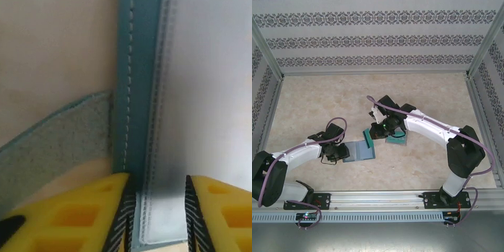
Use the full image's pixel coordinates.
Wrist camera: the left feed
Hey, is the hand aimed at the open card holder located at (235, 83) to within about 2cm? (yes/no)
No
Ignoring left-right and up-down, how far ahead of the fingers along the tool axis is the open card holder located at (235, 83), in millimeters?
10mm
